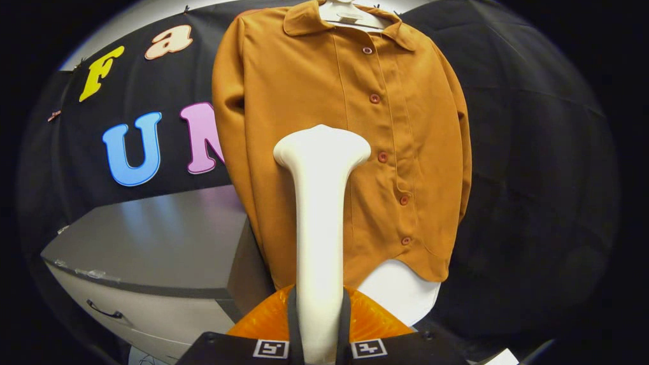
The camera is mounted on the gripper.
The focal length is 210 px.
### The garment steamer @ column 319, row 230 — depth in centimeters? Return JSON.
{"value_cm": 12.8}

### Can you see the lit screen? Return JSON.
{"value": false}

